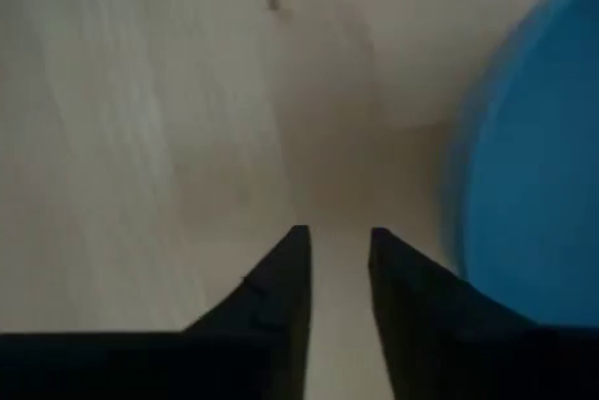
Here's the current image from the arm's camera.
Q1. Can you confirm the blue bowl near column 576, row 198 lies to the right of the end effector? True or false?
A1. True

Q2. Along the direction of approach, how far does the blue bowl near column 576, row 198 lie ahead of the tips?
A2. 2.8 centimetres

